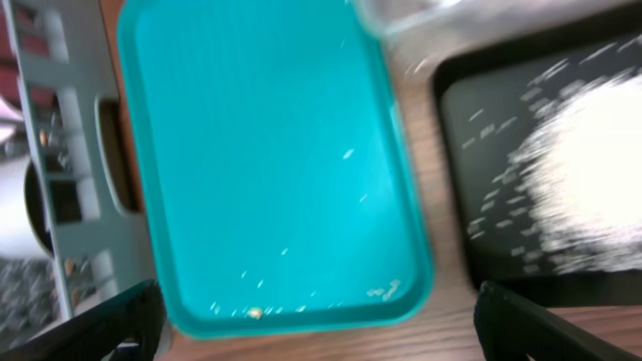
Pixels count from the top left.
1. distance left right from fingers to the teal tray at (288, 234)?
Left 3.2 centimeters
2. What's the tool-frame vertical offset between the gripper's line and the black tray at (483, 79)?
Up 3.5 centimeters
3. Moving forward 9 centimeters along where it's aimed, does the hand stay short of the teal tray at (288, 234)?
Yes
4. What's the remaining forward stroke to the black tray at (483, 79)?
Roughly 20.5 centimeters
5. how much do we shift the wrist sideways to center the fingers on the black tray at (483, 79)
Right 13.4 centimeters
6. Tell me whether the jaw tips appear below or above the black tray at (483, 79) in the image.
Below
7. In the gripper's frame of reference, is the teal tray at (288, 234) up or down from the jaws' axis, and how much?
Down 11.7 centimeters
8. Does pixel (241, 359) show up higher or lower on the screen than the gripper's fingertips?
Lower
